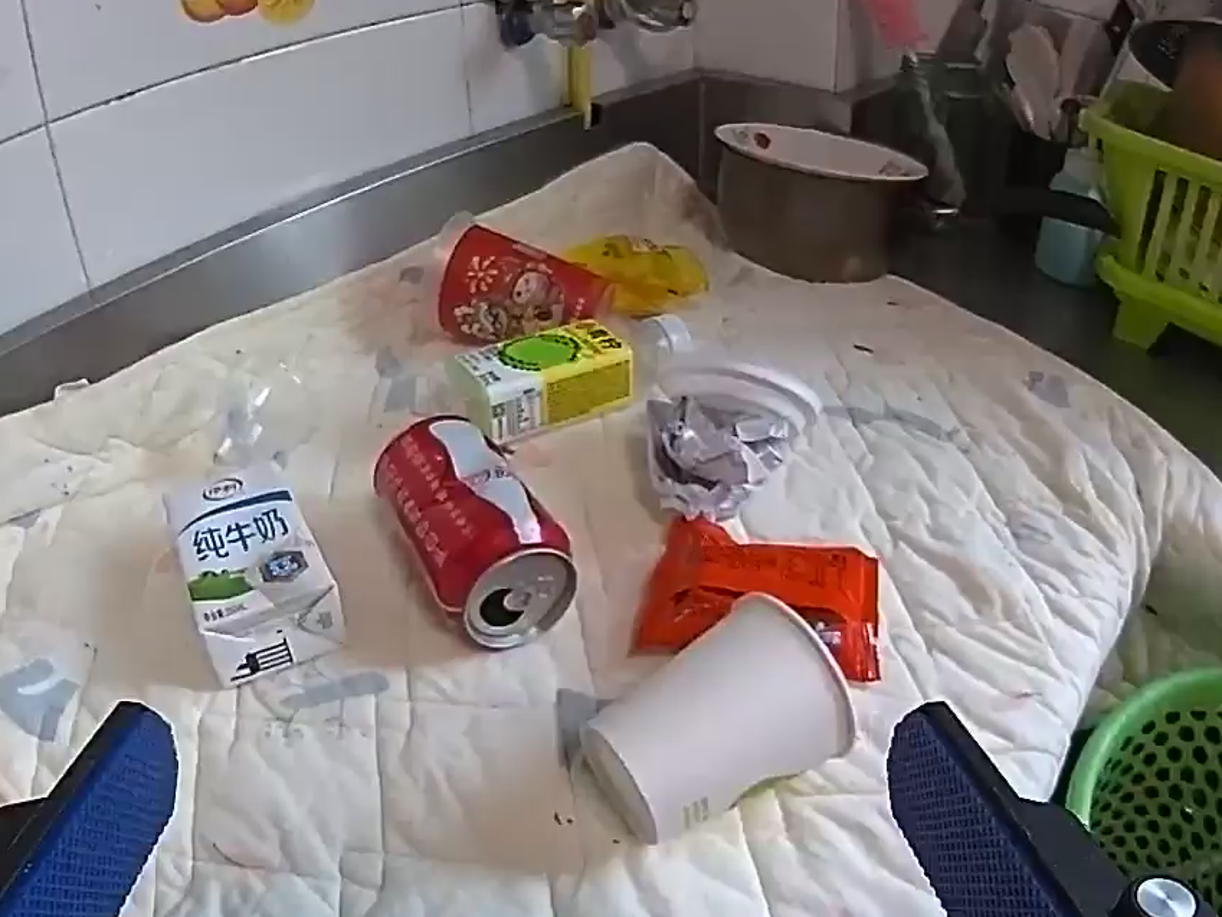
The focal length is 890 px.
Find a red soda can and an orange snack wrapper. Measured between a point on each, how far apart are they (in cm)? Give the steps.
Red soda can: at (495, 560), depth ≈ 36.5 cm
Orange snack wrapper: at (704, 573), depth ≈ 38.4 cm
Gap in the image plane ≈ 9.1 cm
Depth gap = 38.4 - 36.5 = 1.9 cm
Total distance = √(gap in the image plane² + depth gap²) = √(9.1² + 1.9²) = 9.3 cm
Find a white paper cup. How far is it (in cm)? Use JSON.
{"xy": [752, 703], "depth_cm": 29.7}
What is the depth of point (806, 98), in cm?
78.4
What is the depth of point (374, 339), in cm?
61.8
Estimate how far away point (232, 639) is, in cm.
36.6
